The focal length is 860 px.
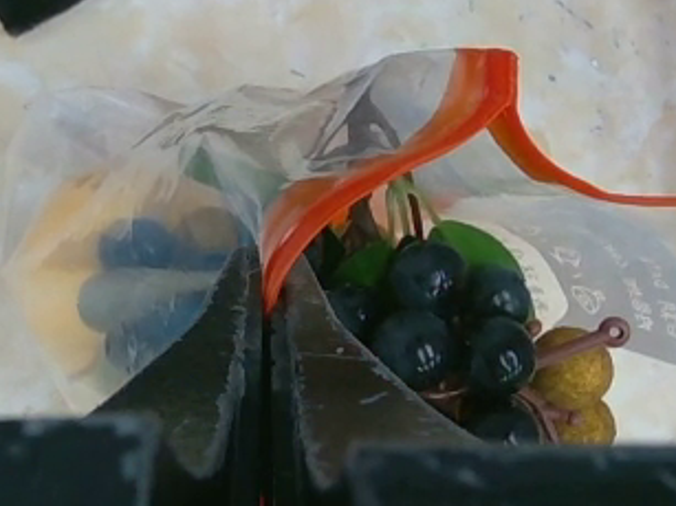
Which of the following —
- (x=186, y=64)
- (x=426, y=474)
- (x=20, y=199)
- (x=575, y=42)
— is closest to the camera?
(x=426, y=474)

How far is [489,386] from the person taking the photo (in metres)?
0.21

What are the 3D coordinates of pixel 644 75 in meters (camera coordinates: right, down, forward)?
(0.160, -0.093, 0.456)

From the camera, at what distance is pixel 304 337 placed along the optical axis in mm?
107

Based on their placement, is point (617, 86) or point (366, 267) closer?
point (366, 267)

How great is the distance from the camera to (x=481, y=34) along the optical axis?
0.44 meters

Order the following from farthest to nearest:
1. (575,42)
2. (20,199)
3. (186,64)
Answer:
(575,42), (186,64), (20,199)

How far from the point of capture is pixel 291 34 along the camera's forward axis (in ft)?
1.37

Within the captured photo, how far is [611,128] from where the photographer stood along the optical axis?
0.45 meters

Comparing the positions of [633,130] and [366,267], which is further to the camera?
[633,130]

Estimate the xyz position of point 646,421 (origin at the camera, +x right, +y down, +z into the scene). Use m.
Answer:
(0.147, 0.079, 0.434)

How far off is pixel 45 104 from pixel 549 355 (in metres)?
0.26

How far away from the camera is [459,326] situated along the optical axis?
214mm

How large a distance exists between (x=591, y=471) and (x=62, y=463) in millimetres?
21

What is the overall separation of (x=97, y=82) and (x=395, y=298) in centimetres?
23.9

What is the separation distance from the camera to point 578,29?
451 mm

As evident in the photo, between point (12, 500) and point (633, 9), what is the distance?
1.574ft

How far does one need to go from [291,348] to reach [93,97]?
1.034 ft

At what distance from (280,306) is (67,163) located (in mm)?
277

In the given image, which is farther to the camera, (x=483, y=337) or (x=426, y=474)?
(x=483, y=337)

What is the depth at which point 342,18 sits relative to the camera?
424 mm

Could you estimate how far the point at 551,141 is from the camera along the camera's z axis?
44.1cm

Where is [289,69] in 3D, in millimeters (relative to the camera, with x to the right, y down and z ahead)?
(-24, -90, 415)
